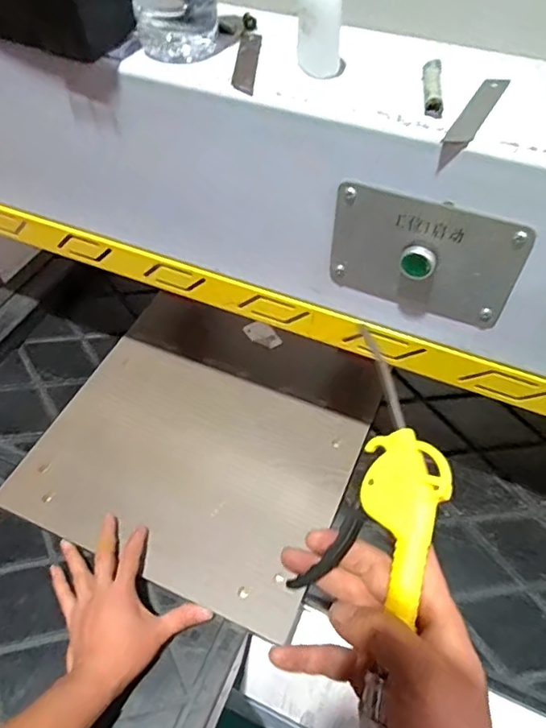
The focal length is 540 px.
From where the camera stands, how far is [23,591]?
24.75 inches

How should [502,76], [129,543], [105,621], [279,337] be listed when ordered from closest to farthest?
1. [502,76]
2. [105,621]
3. [129,543]
4. [279,337]

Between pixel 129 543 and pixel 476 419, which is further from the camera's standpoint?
pixel 476 419

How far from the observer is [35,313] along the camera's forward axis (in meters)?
0.898

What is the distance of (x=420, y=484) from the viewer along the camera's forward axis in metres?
0.328

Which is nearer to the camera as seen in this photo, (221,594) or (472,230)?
(472,230)

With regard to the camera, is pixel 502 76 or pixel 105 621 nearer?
pixel 502 76

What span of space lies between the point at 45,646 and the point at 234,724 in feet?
2.837

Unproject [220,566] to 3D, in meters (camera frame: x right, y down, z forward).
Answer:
(-0.062, 0.239, 0.635)

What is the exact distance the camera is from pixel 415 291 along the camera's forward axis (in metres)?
0.469

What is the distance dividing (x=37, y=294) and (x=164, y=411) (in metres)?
0.346

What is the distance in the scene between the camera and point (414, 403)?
814 mm

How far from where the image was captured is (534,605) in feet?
2.043

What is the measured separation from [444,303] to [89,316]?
0.757 meters

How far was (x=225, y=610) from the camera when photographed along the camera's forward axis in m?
0.609

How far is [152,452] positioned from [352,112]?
1.658 ft

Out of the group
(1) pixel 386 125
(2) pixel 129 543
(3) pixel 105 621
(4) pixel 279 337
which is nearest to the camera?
(1) pixel 386 125

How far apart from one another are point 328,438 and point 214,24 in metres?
0.462

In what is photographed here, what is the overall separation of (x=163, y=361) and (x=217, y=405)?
0.382 feet

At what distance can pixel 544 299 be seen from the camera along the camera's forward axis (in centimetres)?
42.5

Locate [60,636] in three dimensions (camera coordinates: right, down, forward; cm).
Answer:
(-23.8, 30.6, 60.4)

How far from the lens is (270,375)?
0.835 m

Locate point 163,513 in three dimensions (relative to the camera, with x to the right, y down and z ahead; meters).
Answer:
(-0.140, 0.190, 0.686)
